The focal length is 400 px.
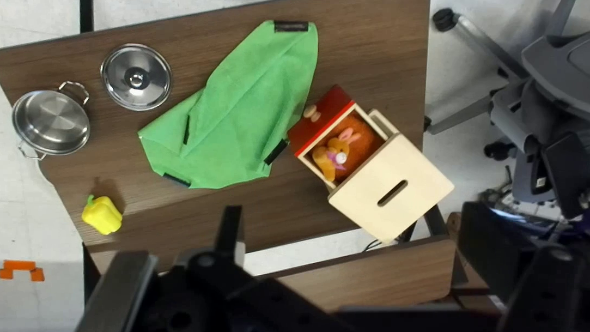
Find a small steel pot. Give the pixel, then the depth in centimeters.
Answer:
[50,121], 58.7 centimeters

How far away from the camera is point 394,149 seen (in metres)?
0.54

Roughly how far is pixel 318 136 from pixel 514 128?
64.8 cm

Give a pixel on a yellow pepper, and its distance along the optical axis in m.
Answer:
(102, 216), 0.640 m

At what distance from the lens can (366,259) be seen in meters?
0.72

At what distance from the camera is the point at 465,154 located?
1.57 m

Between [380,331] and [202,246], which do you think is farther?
[202,246]

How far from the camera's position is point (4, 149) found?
1290 mm

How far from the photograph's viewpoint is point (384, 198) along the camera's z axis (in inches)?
23.28

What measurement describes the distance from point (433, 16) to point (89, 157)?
44.34 inches

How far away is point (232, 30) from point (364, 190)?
0.29 metres

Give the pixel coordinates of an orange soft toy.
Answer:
(324,162)

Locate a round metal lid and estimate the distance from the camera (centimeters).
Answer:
[137,77], 57.9 centimeters

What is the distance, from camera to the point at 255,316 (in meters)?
0.09

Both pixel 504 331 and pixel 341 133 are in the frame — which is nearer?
pixel 504 331

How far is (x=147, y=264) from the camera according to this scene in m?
0.11

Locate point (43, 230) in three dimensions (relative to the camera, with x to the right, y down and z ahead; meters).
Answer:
(-0.928, 0.237, 1.455)

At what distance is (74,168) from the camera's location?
2.080ft

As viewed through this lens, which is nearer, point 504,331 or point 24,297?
point 504,331

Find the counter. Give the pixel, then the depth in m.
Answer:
(384, 49), 0.617 m

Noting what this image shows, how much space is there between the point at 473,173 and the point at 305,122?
124.5cm

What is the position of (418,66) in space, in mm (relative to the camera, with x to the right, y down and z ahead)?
(194, -157, 640)

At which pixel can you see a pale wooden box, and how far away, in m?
(393, 185), 0.565 m
